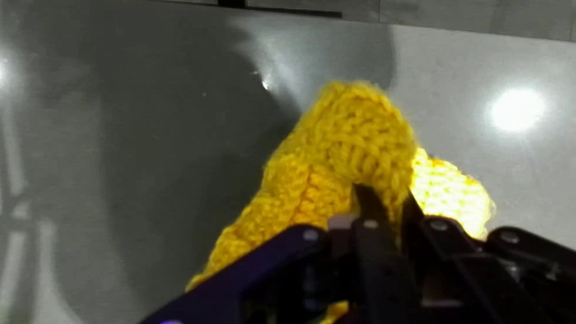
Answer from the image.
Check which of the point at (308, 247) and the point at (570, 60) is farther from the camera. point at (570, 60)
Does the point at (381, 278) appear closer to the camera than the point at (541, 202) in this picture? Yes
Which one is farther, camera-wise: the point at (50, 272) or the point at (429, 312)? point at (50, 272)
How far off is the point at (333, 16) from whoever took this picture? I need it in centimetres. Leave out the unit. 117.8
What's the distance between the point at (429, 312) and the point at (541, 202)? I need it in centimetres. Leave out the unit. 25.1
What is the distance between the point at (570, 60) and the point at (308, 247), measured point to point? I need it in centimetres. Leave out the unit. 29.2
